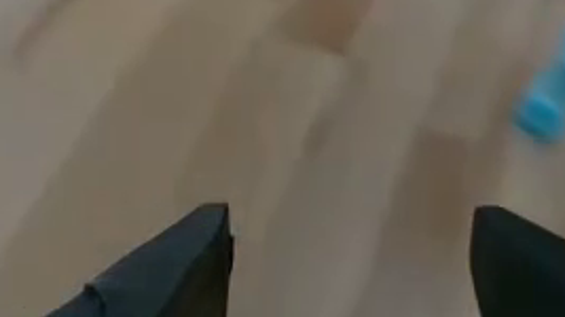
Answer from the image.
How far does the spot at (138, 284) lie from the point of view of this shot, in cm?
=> Approx. 7.7 cm.
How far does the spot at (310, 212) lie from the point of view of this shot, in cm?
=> Approx. 29.1 cm.
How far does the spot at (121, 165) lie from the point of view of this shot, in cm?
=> Approx. 29.7 cm.
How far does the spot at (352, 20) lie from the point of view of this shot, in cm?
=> Approx. 34.2 cm.
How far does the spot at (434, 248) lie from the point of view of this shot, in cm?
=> Approx. 28.6 cm.
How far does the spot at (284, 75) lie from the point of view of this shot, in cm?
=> Approx. 32.4 cm.
